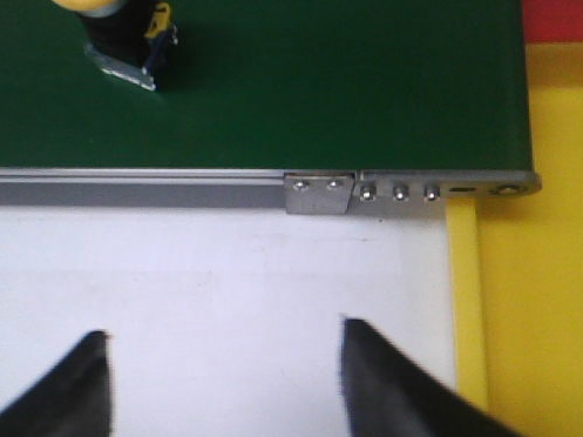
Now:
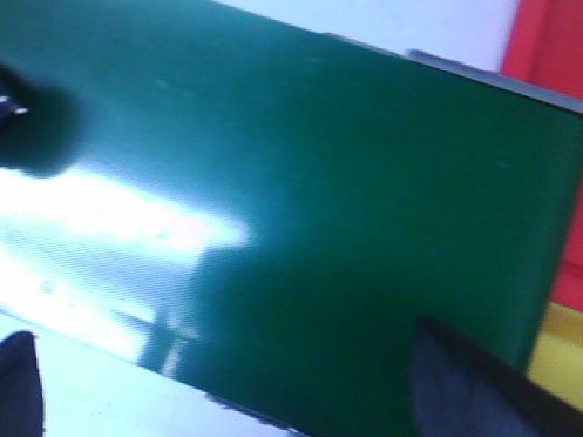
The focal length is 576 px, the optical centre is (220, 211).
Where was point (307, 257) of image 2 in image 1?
[331, 48]
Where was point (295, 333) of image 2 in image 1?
[341, 103]
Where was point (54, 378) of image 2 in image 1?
[163, 264]
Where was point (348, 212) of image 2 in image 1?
[350, 6]
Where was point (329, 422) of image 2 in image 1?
[391, 156]
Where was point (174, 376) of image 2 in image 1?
[259, 166]
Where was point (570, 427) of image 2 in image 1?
on the gripper
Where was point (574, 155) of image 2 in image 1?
out of view
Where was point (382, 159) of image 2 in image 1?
out of view
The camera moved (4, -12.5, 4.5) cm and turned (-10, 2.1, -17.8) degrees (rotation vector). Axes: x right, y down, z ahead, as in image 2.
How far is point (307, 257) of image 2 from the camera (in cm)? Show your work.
Same point in image 1: (331, 48)
Lens distortion: small
Corrected for the turn = (331, 48) rotated by (10, -2.1, 17.8) degrees = (378, -22)
Parallax in y = -22 - 257 = -279 px
Pixels from centre = -22 - 211 = -233 px
Depth = (focal length × move down - pixels from centre × move ahead) / parallax = (576 × (-12.5) - (-233) × 4.5) / (-279) = (-7200 - (-1048.5)) / (-279) = -6151.5 / (-279) = 22.0 cm
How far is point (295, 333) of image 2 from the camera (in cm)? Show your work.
Same point in image 1: (341, 103)
Lens distortion: small
Corrected for the turn = (341, 103) rotated by (10, -2.1, 17.8) degrees = (368, 39)
Parallax in y = 39 - 333 = -294 px
Pixels from centre = 39 - 211 = -172 px
Depth = (focal length × move down - pixels from centre × move ahead) / parallax = (576 × (-12.5) - (-172) × 4.5) / (-294) = (-7200 - (-774)) / (-294) = -6426 / (-294) = 21.9 cm
